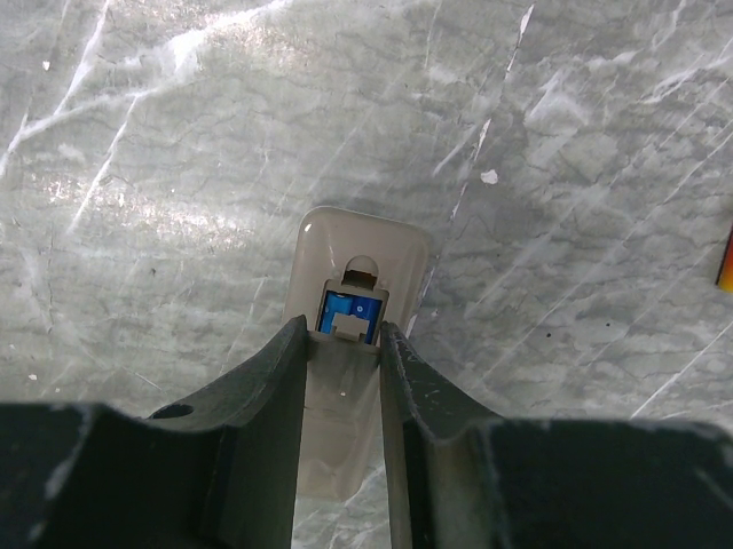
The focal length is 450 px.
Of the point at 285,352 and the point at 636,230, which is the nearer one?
the point at 285,352

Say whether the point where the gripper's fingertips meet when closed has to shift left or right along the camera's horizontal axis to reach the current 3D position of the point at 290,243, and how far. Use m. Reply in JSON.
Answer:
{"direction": "left", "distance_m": 0.024}

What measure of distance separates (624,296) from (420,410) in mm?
163

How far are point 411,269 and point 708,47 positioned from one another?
14.1 centimetres

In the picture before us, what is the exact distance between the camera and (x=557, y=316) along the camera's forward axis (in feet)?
0.657

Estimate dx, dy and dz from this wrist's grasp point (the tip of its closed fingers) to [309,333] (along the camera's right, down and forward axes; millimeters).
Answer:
(-14, 3, 15)

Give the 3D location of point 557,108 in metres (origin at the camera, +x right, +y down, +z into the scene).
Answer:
(0.074, -0.065, 0.171)

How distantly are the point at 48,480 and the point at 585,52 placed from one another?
19.7 centimetres

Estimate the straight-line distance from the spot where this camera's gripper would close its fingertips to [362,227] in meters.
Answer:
0.039

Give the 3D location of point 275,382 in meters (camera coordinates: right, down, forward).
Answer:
(-0.018, 0.022, 0.093)

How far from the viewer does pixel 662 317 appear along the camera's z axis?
8.06 inches

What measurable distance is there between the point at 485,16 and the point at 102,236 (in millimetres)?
165

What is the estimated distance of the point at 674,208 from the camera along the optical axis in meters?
0.188

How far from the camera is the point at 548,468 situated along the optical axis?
3.2 centimetres

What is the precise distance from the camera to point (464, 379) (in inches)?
8.14

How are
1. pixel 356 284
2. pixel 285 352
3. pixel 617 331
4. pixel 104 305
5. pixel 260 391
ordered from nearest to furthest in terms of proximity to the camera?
pixel 260 391 → pixel 285 352 → pixel 356 284 → pixel 104 305 → pixel 617 331

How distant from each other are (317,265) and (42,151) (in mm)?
109

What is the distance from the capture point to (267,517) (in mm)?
82

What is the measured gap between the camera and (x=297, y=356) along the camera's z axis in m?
0.110

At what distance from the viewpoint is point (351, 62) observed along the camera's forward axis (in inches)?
6.32

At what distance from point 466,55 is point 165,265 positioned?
0.462ft

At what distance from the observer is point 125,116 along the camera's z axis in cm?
16.0

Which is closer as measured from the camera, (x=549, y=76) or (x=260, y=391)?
(x=260, y=391)

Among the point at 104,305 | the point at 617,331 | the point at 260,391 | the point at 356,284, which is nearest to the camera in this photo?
the point at 260,391

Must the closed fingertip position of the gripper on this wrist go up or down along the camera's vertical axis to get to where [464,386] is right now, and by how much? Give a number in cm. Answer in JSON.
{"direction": "down", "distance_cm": 3.3}

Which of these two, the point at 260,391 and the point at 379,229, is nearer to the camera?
the point at 260,391

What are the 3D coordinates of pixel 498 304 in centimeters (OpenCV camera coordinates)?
(5.9, 1.2, 19.6)
